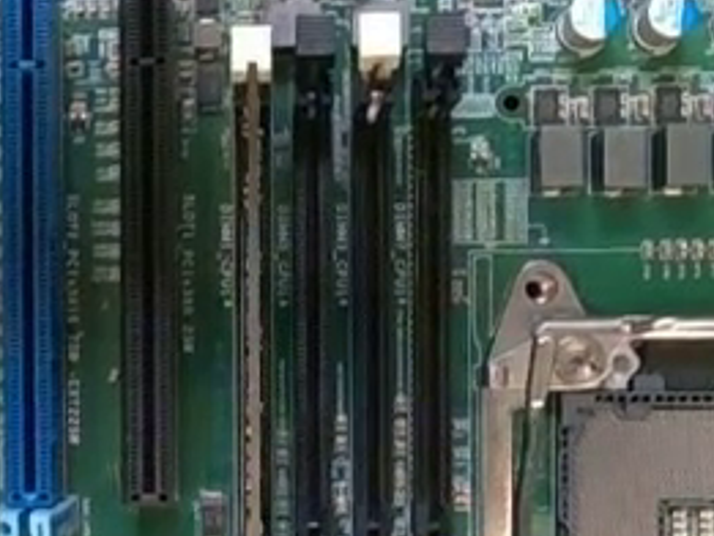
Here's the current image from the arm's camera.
please estimate depth for the surface at (146,1)
[m] Roughly is fine.
=> 0.18 metres
Let me know the depth of the surface at (515,132). [m] Roughly is fine.
=> 0.20 metres
depth from camera for the surface at (384,479)
[m] Roughly is fine.
=> 0.19 metres
